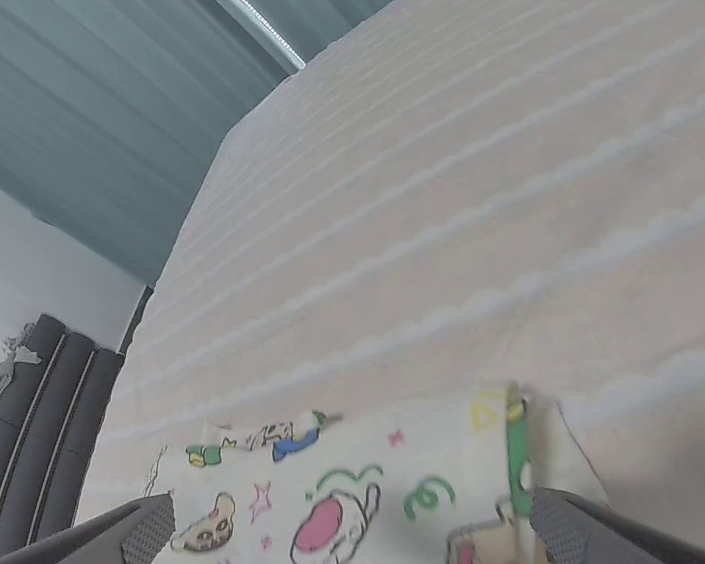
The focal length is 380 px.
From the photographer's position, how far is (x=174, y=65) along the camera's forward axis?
1.369 meters

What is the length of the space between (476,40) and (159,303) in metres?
0.660

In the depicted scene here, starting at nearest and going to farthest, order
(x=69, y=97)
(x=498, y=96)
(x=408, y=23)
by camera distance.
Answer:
(x=498, y=96) < (x=408, y=23) < (x=69, y=97)

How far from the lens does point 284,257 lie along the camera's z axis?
0.416 metres

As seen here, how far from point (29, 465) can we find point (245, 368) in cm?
177.9

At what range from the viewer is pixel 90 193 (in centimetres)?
175.3

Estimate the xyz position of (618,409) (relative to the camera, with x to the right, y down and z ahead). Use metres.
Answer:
(0.117, 0.054, 0.140)

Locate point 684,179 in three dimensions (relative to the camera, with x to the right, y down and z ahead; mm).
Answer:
(191, -62, 174)

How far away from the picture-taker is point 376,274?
11.71 inches

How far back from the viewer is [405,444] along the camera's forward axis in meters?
0.150

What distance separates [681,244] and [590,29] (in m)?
0.286

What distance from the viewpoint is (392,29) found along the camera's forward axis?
741 mm

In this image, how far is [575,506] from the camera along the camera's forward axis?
0.068 m

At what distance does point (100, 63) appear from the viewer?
1.303 m

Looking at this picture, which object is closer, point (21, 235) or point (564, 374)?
point (564, 374)

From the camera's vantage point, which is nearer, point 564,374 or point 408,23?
point 564,374

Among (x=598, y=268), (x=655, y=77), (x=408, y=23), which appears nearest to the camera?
(x=598, y=268)

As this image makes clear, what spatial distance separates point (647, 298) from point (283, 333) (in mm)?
273

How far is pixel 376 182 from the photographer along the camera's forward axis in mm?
382

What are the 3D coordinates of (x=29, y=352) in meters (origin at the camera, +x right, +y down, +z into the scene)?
(-1.558, 0.313, 1.459)

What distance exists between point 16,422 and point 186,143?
1516 millimetres

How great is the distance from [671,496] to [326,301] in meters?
0.265

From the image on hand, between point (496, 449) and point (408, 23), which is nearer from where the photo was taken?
point (496, 449)
